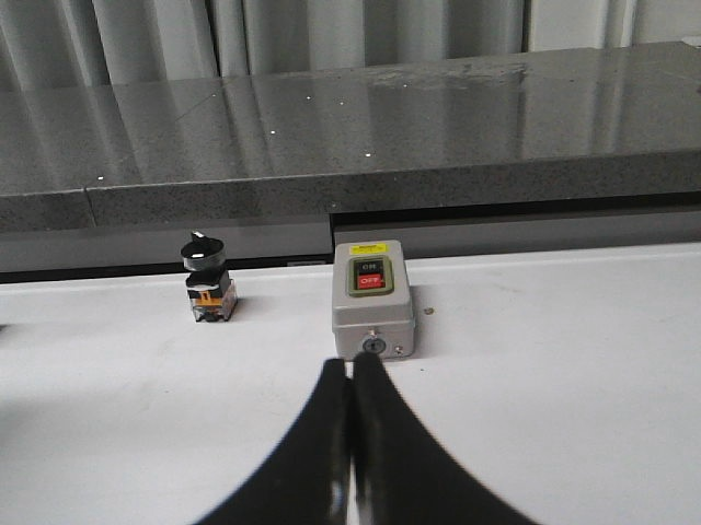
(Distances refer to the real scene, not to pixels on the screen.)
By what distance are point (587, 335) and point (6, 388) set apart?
0.424 meters

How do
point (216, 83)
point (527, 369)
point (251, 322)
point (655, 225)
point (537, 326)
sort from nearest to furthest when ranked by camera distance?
point (527, 369) → point (537, 326) → point (251, 322) → point (655, 225) → point (216, 83)

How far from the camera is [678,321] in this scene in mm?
392

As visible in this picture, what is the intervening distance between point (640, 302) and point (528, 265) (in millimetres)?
95

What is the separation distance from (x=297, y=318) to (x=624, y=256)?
0.294 meters

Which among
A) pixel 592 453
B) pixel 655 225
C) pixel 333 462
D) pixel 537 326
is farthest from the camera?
pixel 655 225

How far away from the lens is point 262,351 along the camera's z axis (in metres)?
0.406

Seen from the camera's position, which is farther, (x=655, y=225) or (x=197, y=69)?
(x=197, y=69)

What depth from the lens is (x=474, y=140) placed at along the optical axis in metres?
0.519

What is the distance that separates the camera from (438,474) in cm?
7.1

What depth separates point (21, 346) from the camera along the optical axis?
17.46 inches

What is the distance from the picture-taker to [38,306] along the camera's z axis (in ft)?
1.634

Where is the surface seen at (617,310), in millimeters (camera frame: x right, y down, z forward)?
(200, 45, 411)

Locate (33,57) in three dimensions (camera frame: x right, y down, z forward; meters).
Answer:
(-0.547, -0.330, 0.921)

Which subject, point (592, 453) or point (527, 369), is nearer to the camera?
point (592, 453)

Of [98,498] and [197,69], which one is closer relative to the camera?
[98,498]

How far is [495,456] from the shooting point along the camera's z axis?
0.302m

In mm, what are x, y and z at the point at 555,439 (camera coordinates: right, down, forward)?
(115, 107, 308)

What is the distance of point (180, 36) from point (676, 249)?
0.805 m

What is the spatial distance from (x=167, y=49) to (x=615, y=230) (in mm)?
771

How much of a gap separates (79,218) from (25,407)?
0.182m

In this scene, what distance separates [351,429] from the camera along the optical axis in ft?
0.284

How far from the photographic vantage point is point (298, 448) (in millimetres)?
78
